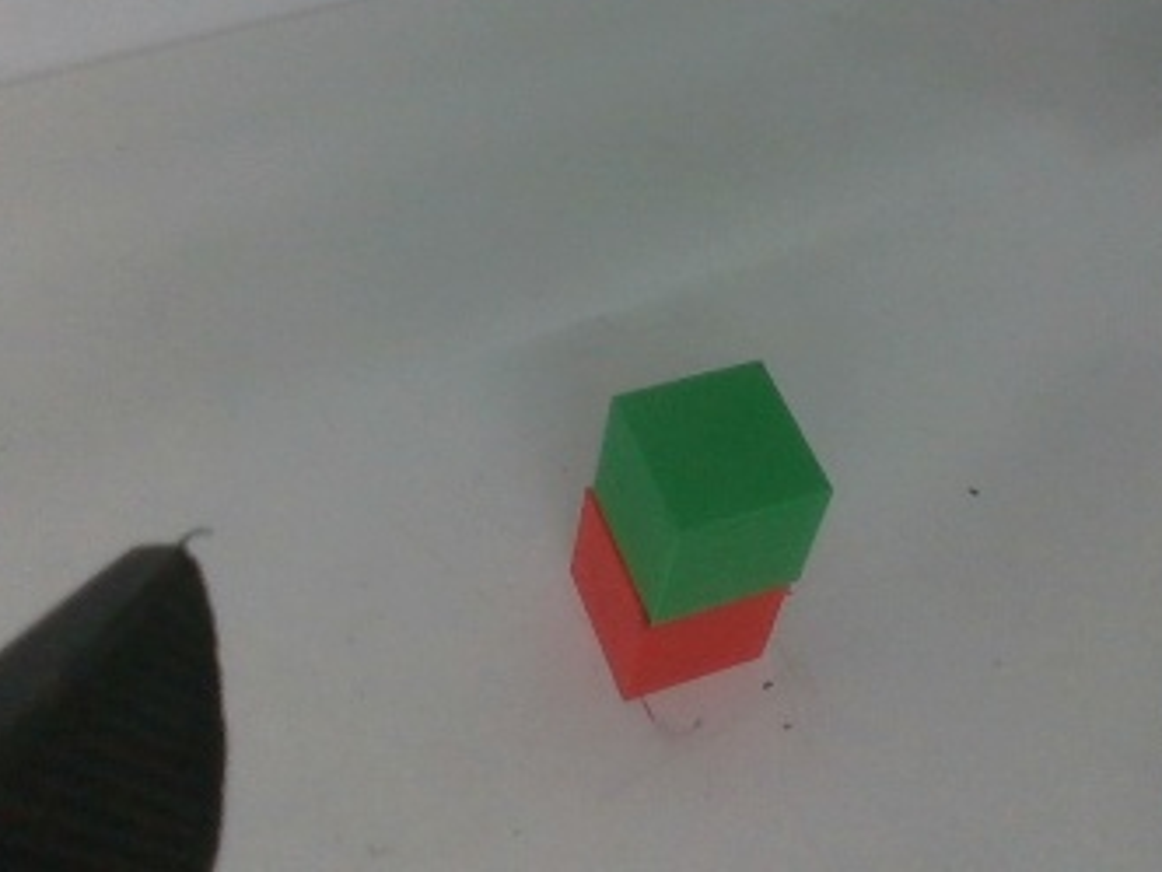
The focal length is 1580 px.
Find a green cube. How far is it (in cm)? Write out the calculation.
Position in the image: (712, 488)
Edges: (679, 378), (744, 596)
Apparent size = √((744 - 679)² + (596 - 378)²) = 227 px
Actual size ≈ 7.0 cm
Distance = focal length × actual size / apparent size = 1580 × 7.0 / 227 = 48.7 cm
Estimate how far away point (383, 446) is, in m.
0.572
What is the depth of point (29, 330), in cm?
58.5
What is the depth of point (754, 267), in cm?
66.1
